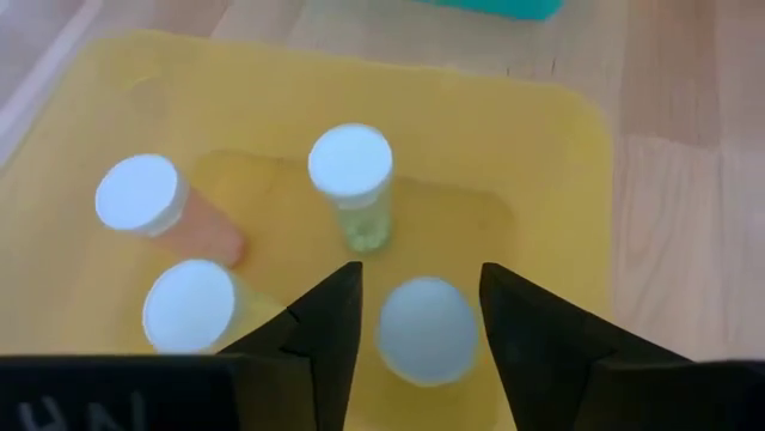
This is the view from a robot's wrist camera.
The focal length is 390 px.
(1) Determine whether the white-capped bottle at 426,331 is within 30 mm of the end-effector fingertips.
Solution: Yes
